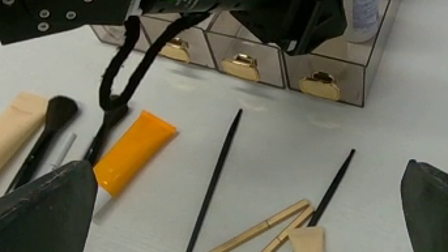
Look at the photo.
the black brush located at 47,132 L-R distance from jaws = 20.5 cm to the left
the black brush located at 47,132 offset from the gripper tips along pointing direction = 23.8 cm
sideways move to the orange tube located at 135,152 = 10.6 cm to the left
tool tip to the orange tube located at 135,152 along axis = 20.2 cm
